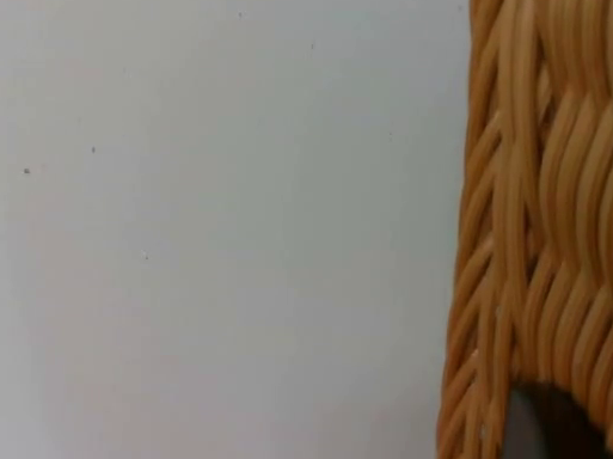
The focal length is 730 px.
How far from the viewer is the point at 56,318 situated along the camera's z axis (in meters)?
0.202

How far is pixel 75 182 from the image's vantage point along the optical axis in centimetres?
19.8

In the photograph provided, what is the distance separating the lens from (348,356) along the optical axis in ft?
0.802

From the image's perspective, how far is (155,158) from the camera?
0.207 m

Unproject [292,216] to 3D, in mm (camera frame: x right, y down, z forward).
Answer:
(-4, -4, 228)

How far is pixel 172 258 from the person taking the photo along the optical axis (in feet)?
0.699

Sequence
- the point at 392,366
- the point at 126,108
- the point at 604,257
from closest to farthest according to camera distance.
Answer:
the point at 604,257, the point at 126,108, the point at 392,366

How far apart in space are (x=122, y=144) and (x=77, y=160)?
0.013m

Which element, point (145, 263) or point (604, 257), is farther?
point (145, 263)

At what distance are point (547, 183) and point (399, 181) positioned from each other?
0.438ft

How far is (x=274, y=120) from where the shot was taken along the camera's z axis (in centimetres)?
22.0

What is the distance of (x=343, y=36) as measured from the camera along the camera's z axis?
0.226 meters

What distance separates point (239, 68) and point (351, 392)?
0.370 ft

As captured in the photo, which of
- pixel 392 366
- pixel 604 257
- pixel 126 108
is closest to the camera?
pixel 604 257

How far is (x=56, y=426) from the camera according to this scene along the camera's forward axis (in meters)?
0.206

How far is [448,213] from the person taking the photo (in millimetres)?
254

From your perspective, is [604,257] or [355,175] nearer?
[604,257]

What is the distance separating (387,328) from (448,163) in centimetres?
6.0

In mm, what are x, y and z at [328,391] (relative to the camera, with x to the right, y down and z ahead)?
(7, 54, 243)

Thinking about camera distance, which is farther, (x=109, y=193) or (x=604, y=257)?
(x=109, y=193)

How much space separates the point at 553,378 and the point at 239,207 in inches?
4.92

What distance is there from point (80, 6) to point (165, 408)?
115 millimetres

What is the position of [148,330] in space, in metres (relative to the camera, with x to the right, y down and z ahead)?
(-0.046, 0.029, 0.213)
